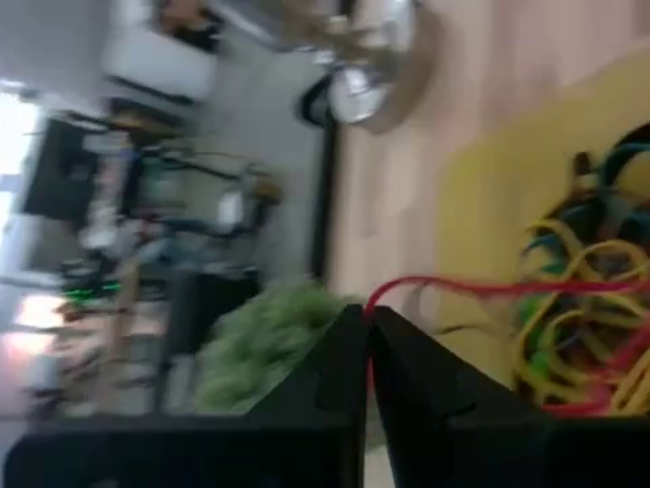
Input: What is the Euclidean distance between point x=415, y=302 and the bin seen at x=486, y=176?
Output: ~13.0 cm.
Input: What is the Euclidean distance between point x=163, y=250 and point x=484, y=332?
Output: ~347.8 cm.
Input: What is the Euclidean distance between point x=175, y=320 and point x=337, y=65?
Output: ~252.9 cm.
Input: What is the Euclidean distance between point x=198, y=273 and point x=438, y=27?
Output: ~243.1 cm.
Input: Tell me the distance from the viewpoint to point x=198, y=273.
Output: ~264.0 cm.
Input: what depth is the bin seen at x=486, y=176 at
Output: ~25.2 cm.
